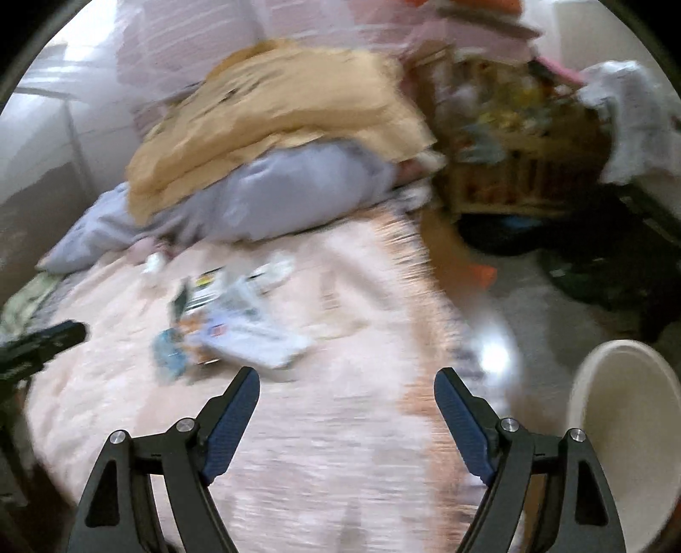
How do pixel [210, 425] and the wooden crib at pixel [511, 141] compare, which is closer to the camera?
Pixel [210, 425].

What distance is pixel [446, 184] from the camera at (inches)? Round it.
35in.

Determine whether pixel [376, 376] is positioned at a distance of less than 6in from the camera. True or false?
False.

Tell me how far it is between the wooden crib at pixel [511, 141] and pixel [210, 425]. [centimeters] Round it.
105cm.

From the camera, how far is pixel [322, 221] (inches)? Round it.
15in.

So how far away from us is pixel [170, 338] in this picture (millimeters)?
285mm.

